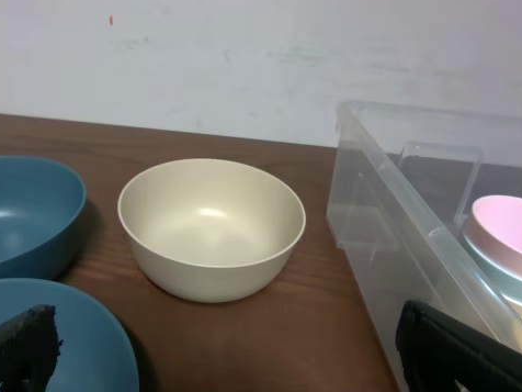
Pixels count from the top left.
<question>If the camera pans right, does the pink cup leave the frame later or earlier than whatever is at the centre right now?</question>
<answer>later</answer>
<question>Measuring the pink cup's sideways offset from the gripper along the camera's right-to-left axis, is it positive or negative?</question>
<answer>negative</answer>
